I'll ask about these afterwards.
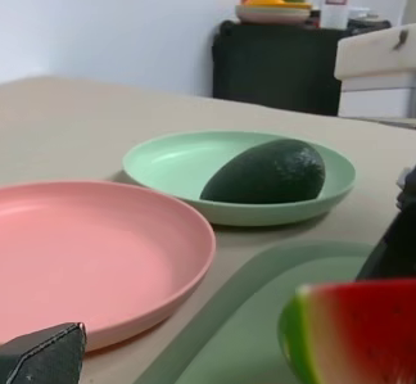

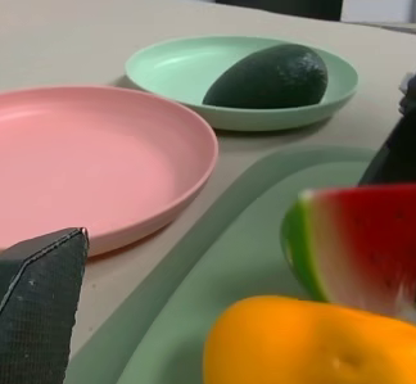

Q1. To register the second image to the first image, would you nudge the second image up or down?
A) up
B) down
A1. B

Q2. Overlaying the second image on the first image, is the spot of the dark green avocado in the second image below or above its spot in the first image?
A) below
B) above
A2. B

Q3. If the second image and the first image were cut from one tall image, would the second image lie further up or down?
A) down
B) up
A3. A

